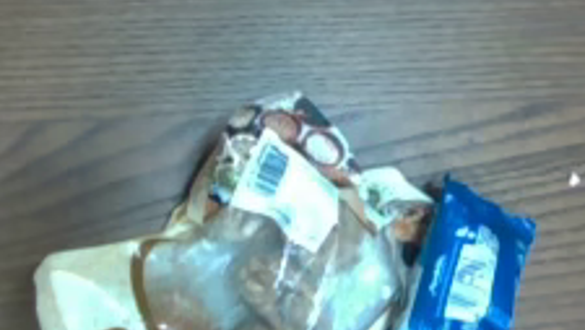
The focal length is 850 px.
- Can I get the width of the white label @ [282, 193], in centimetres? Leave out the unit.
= 3.2
